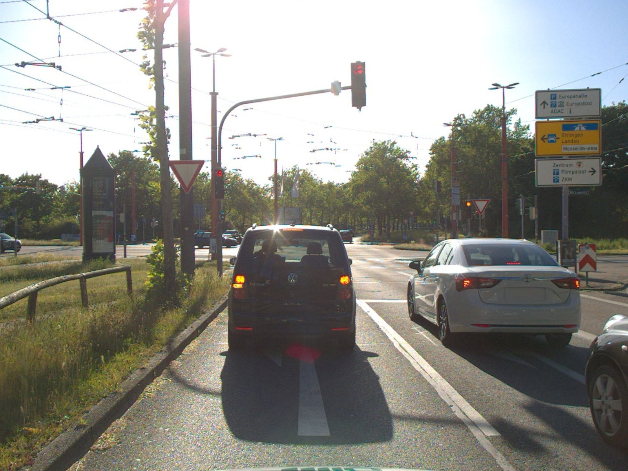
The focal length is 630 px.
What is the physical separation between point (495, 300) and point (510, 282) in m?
0.29

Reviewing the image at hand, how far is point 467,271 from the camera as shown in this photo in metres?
8.45

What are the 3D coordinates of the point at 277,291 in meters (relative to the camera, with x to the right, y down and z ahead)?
(-0.44, 0.64, 7.59)

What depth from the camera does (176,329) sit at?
9.11 meters

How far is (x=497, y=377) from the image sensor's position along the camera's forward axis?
7.16m

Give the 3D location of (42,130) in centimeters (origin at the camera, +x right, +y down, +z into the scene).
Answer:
(-1040, -386, 2406)

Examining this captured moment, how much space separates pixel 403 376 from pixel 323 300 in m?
1.56

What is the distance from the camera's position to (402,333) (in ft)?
32.3

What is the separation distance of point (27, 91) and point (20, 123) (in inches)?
43.3

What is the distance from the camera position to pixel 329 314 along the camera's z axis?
7.95m

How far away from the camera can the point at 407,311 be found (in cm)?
1290

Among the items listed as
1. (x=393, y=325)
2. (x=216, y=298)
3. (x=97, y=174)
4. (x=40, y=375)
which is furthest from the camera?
(x=97, y=174)

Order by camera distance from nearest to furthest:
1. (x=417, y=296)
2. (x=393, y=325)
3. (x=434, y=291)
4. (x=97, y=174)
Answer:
(x=434, y=291) → (x=393, y=325) → (x=417, y=296) → (x=97, y=174)

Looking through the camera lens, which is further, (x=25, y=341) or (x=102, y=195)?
(x=102, y=195)

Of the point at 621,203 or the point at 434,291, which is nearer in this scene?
the point at 434,291

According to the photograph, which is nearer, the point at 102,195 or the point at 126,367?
the point at 126,367

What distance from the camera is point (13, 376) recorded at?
5381mm

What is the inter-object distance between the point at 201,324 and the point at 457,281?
394 centimetres

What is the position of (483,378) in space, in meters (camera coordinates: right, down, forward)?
(1.83, 1.47, 6.88)

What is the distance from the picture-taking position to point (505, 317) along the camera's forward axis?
8.13 metres

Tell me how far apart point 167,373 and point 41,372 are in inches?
60.6

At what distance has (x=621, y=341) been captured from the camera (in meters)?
4.78

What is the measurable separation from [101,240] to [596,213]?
59025mm
